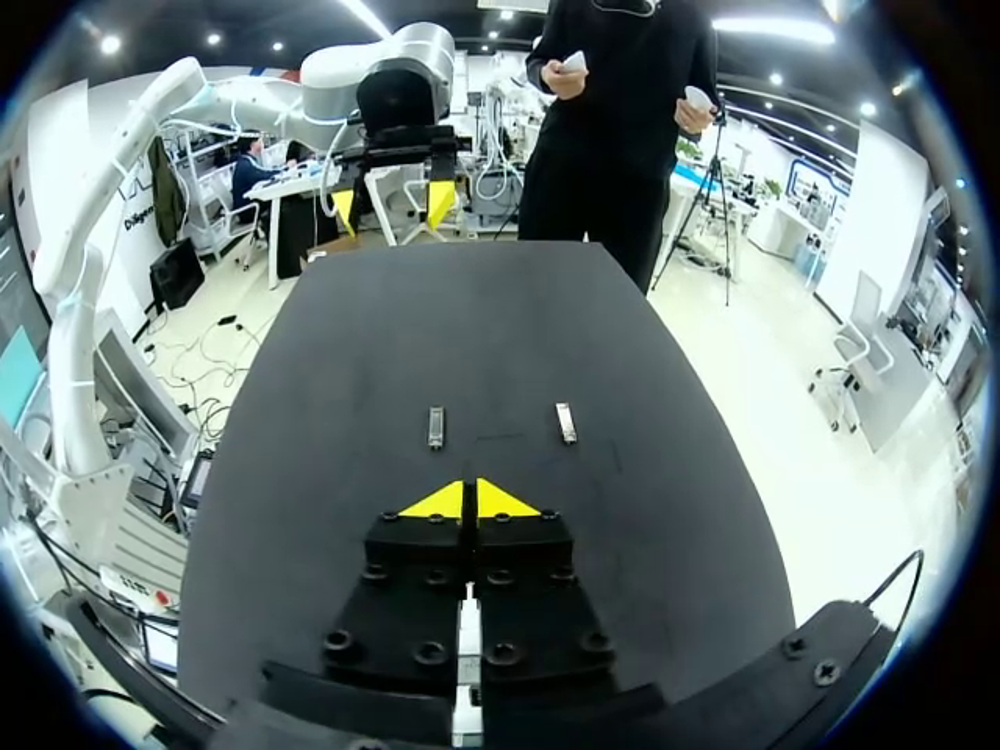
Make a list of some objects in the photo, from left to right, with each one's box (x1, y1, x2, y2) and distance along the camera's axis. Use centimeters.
- gray office chair: [208, 172, 264, 270], 206.3 cm
- white desk: [245, 162, 341, 289], 157.6 cm
- small silver metal object: [428, 406, 444, 450], 37.4 cm
- small silver metal object: [556, 403, 578, 445], 34.7 cm
- black tripod: [652, 119, 731, 308], 154.4 cm
- white desk: [662, 173, 756, 281], 180.1 cm

